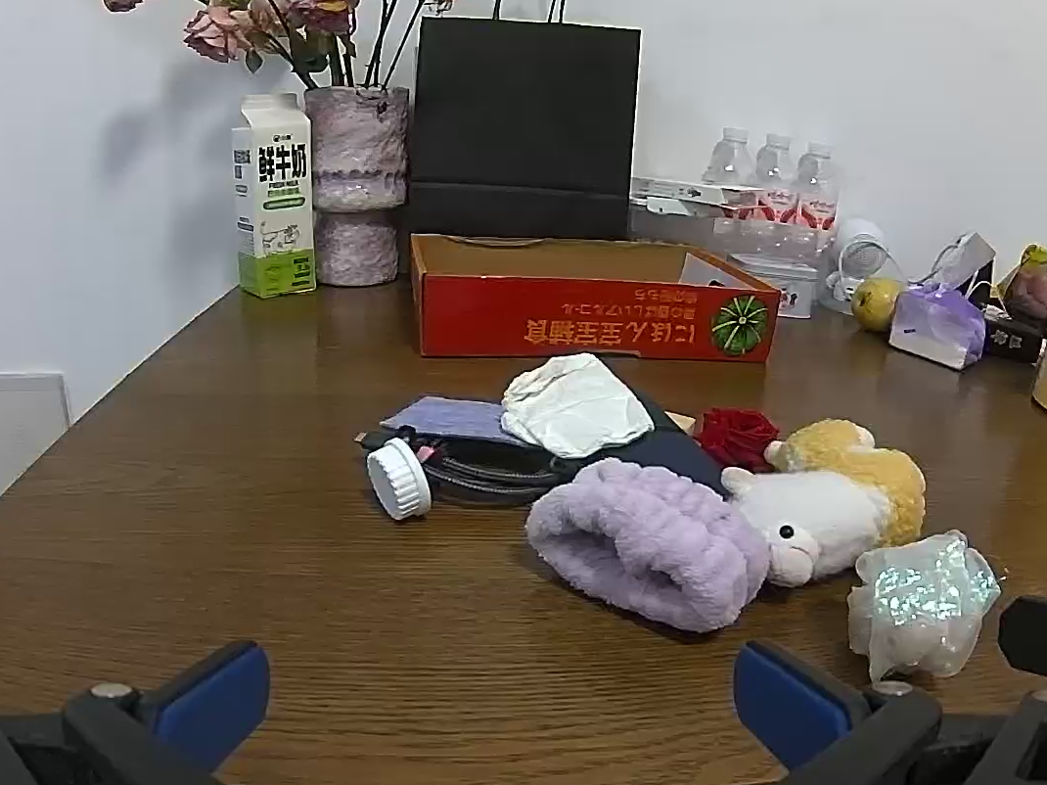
For a two-finger grasp, how wide is the fluffy lilac cloth seen at (x=644, y=539)?
=> 6.1 cm
What's the end-to-end length of the fluffy lilac cloth seen at (x=644, y=539)?
=> 10.0 cm
the depth at the fluffy lilac cloth seen at (x=644, y=539)?
=> 28.2 cm
Which sits closer to the camera, the white cloth seen at (x=568, y=407) or the milk carton, in this frame?
=> the white cloth
